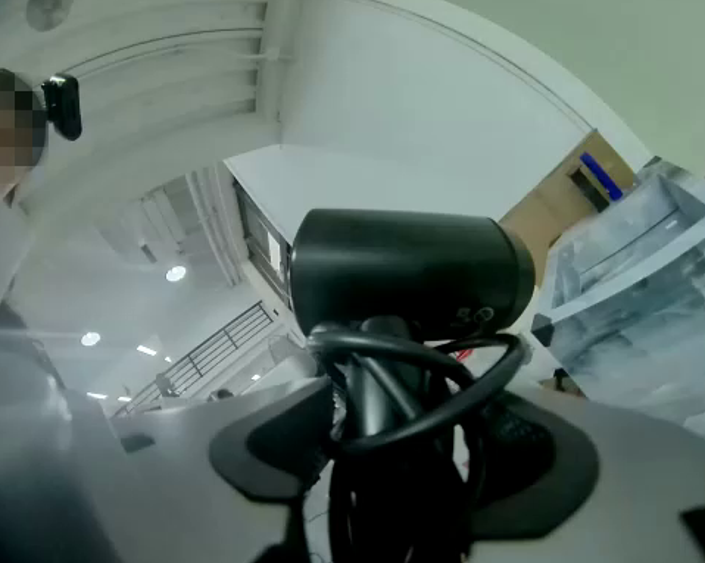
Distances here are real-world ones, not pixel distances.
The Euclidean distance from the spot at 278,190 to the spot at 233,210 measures 262.8 centimeters.
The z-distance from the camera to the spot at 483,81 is 52.9 centimeters.
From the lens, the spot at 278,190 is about 203.1 centimeters away.
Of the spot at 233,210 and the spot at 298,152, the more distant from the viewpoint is the spot at 233,210.
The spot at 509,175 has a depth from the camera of 65.9 centimeters.
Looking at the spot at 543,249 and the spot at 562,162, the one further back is the spot at 543,249.
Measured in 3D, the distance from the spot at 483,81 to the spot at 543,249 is 70.1 centimeters.
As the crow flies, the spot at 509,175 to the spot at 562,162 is 20.8 centimeters.
